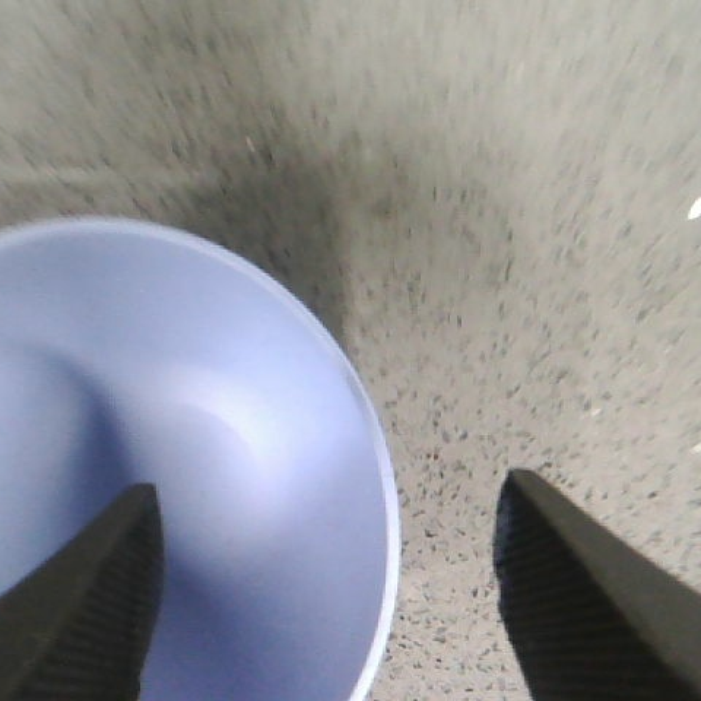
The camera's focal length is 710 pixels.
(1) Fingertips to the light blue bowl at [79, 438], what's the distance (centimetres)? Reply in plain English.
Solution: Looks like 14.5 centimeters.
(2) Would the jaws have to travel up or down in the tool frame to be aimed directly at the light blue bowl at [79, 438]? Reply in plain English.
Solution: It's down.
